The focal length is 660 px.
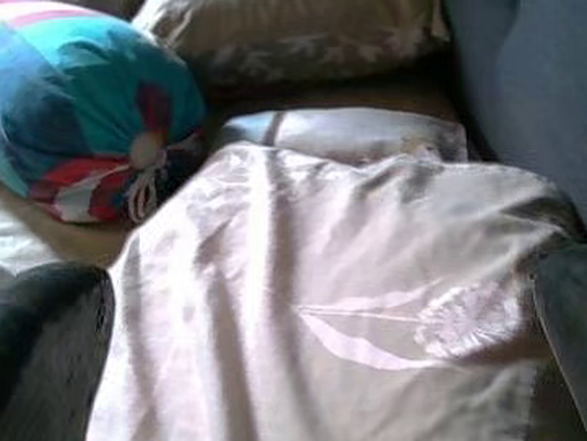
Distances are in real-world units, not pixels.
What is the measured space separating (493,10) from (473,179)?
221mm

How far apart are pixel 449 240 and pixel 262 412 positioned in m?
0.168

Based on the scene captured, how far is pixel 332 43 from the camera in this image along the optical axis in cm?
78.4

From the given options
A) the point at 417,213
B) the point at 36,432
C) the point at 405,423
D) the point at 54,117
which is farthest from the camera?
the point at 54,117

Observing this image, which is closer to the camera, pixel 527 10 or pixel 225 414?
pixel 225 414

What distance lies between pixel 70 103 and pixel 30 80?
4.5 cm

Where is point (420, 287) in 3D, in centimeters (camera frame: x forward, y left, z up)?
(38.8, -7.7, -4.1)

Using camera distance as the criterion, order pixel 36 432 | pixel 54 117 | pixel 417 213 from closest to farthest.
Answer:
1. pixel 36 432
2. pixel 417 213
3. pixel 54 117

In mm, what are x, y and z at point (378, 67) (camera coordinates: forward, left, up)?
(806, -105, 186)

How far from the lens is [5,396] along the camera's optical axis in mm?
65

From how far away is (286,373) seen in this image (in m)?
0.353

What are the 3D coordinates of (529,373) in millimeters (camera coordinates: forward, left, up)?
(326, -123, -80)

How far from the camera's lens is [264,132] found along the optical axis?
0.700m

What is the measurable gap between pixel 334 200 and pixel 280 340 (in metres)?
0.147

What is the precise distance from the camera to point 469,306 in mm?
363

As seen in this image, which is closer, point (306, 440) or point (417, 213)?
point (306, 440)

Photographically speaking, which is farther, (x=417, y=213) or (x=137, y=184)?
(x=137, y=184)

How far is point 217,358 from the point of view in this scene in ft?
1.227

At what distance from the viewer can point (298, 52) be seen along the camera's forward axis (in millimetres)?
788

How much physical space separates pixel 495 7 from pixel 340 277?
33.7 cm

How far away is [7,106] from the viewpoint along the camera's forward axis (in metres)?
0.623

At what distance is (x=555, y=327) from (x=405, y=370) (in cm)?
24.8

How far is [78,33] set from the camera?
64.0cm
